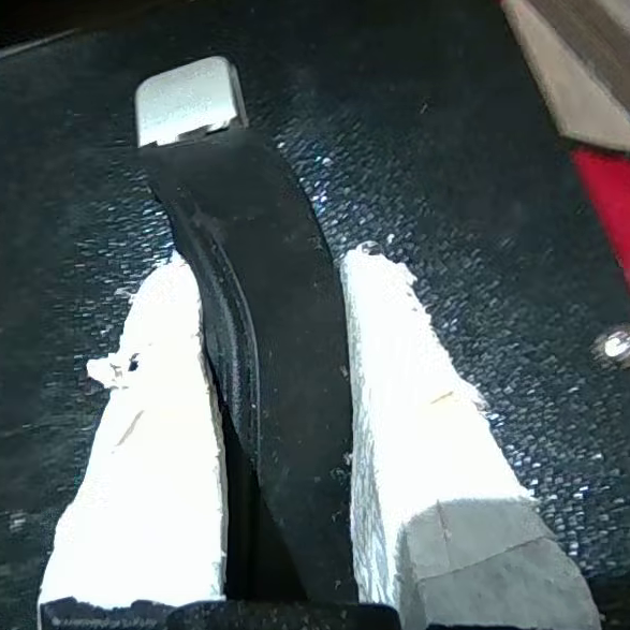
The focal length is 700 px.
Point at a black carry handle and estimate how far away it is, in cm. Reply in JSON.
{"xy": [254, 278], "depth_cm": 11.7}
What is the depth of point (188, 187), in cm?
12.8
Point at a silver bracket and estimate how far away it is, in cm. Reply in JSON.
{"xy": [186, 103], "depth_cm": 14.0}
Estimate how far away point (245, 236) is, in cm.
12.0
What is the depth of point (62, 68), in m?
0.159
